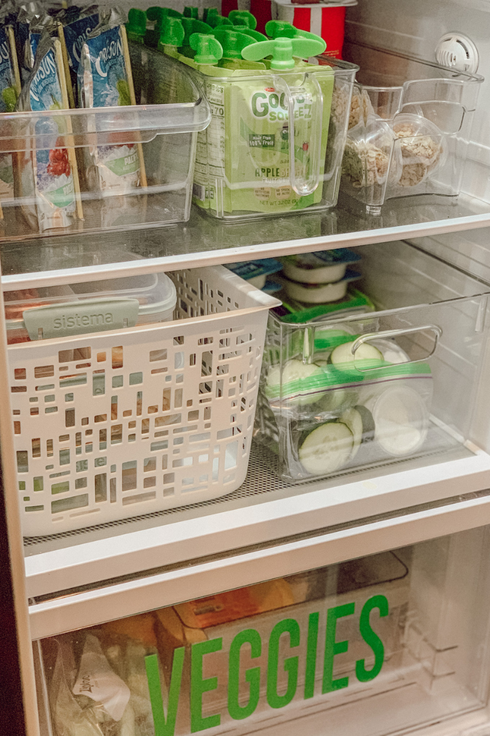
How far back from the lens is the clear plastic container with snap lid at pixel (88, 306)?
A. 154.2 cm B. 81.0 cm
B
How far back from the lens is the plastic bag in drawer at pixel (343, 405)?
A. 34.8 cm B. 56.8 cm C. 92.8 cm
C
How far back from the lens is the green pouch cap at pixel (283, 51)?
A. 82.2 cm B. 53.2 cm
A
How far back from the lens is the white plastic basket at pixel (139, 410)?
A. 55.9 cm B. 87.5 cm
B
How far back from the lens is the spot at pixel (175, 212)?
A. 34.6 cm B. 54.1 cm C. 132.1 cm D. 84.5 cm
D
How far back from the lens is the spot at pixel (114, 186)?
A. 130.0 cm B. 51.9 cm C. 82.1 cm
C
